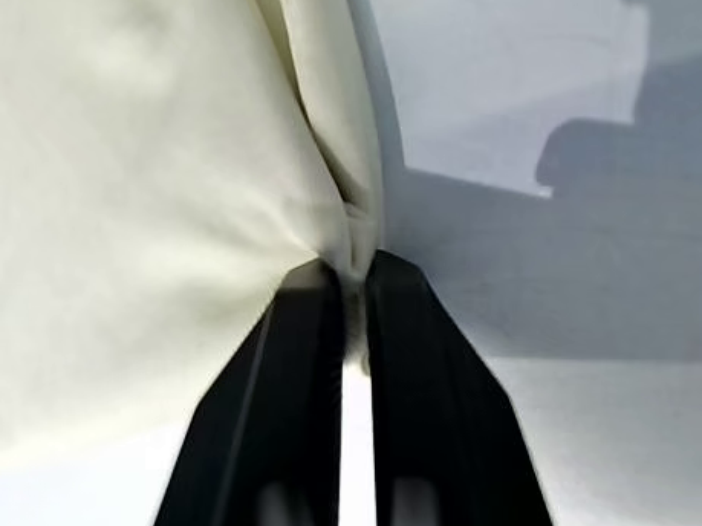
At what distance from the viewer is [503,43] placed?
79mm

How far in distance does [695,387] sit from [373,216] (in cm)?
6.3

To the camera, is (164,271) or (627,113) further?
(164,271)

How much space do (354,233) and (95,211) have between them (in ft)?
0.30

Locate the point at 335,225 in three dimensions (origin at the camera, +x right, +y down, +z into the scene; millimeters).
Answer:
(-3, -7, 88)

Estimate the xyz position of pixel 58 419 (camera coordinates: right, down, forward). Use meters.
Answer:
(-0.096, 0.052, 0.163)

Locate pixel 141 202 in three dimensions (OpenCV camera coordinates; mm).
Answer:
(-54, -16, 125)

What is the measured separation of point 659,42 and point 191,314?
11.1cm

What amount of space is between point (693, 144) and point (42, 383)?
0.20 metres

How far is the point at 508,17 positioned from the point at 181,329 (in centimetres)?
10.2

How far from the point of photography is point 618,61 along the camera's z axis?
0.232ft

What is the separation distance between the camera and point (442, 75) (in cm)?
8.5

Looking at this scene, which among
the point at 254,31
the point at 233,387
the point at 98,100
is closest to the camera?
the point at 233,387

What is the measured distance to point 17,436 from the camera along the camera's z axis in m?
0.18

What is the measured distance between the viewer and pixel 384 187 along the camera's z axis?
0.09m

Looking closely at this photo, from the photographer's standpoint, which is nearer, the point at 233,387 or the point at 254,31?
the point at 233,387

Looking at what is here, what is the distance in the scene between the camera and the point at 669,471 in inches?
2.99

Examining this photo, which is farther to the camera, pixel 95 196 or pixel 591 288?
pixel 95 196

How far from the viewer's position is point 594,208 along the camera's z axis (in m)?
0.08

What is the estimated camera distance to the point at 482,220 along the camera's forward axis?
0.09 meters

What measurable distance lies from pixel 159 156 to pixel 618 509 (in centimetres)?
12.4

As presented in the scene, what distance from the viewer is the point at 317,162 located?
90 millimetres

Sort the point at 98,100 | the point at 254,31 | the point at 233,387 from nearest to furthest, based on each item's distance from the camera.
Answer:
the point at 233,387 → the point at 254,31 → the point at 98,100
